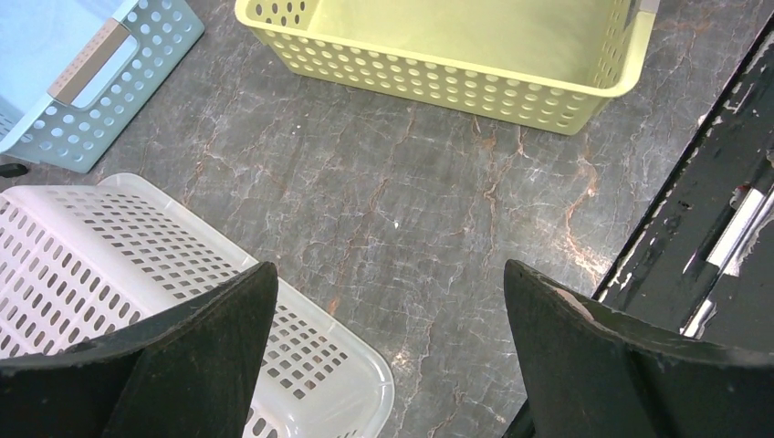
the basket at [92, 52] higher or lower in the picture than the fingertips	higher
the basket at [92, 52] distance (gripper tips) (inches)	12.9
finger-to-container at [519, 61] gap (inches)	11.1
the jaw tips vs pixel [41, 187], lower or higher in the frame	lower
